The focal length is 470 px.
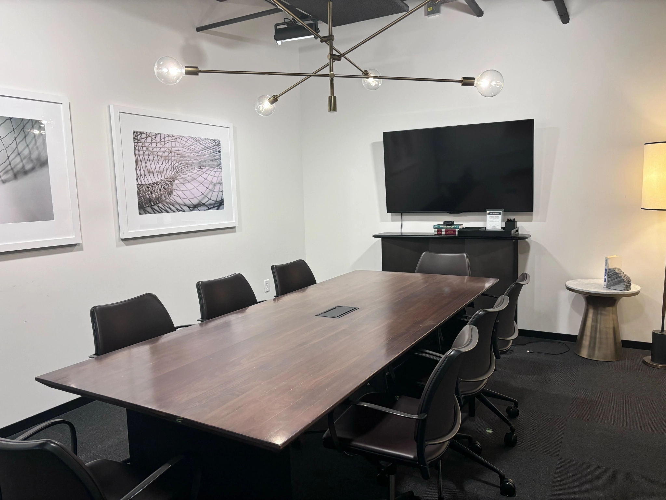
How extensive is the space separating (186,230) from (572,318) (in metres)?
3.72

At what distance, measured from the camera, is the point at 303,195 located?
5867mm

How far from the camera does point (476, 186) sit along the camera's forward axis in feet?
15.3

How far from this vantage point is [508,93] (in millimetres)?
4516

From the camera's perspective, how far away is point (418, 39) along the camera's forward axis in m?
4.89

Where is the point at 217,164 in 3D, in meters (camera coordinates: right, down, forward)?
(-1.14, -0.84, 4.62)

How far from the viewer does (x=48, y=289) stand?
129 inches

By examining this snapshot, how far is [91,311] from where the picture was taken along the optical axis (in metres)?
2.40

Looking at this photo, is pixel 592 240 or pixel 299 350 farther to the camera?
pixel 592 240

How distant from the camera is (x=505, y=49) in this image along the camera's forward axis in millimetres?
4488

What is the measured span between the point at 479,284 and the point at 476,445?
1.20m

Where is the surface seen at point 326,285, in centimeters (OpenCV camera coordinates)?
(-5, 28, 363)

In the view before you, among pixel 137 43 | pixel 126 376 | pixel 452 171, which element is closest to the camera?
pixel 126 376

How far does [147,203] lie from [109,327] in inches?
68.6

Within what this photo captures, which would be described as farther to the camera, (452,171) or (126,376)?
(452,171)

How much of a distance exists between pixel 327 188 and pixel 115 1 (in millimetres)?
2858

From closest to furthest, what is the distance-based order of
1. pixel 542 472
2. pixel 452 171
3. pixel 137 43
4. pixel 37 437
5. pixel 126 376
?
1. pixel 126 376
2. pixel 542 472
3. pixel 37 437
4. pixel 137 43
5. pixel 452 171

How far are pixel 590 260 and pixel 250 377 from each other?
3.67 m

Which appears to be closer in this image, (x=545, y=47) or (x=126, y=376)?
(x=126, y=376)

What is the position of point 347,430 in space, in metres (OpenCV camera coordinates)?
(0.06, 0.78, 2.02)

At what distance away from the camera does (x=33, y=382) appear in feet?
10.4

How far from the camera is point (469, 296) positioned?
307 centimetres

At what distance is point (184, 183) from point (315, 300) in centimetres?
195
